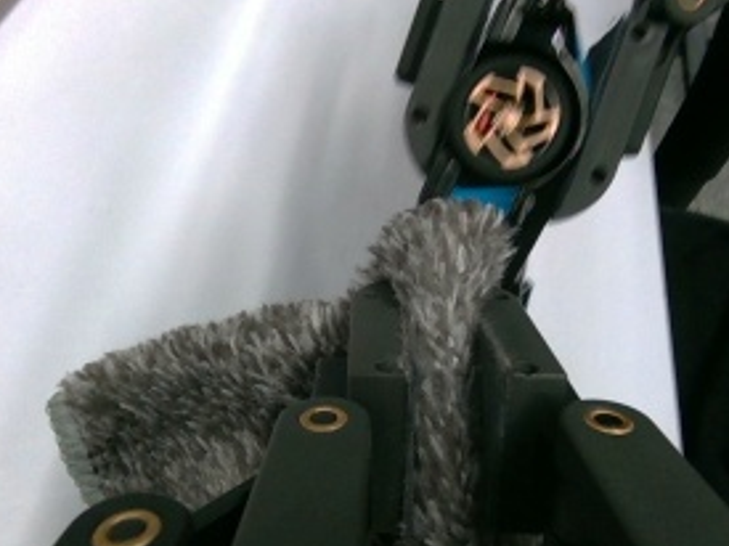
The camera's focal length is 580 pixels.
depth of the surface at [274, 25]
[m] About 0.268 meters
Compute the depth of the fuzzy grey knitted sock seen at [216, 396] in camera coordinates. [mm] About 105 millimeters
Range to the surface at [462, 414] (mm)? About 83 millimeters
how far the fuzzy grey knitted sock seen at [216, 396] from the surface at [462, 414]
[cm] About 4.7 centimeters
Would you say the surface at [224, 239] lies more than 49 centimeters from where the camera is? No
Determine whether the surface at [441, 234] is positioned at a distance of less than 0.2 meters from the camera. Yes
